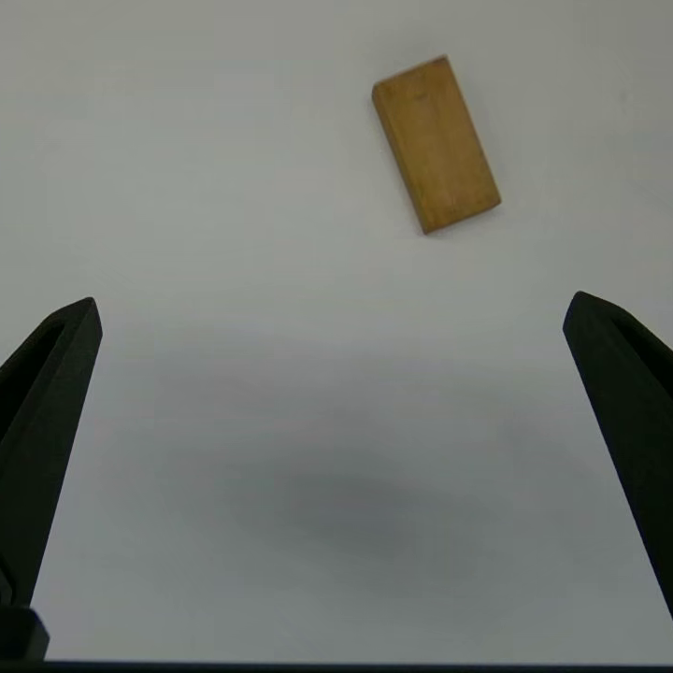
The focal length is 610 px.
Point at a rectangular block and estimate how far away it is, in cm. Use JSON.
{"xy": [417, 96], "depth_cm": 24.3}
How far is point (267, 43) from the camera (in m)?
0.260
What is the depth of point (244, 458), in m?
0.266
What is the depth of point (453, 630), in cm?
26.3
